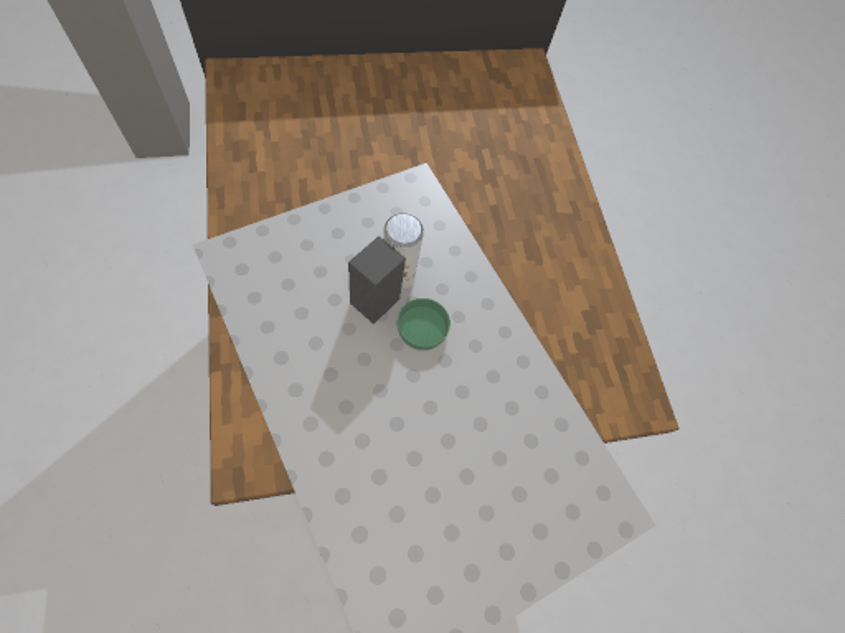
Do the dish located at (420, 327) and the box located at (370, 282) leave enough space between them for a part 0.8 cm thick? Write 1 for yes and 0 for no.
1

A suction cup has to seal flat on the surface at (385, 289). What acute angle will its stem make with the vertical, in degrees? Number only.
89

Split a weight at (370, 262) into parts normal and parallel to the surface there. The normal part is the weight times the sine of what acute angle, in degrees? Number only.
90

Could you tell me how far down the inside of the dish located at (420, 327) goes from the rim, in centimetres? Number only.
2.2

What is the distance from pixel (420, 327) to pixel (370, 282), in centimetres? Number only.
14.1

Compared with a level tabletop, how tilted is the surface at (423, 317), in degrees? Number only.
1

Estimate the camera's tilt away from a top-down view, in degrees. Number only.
25

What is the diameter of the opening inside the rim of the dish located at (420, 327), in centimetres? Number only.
7.4

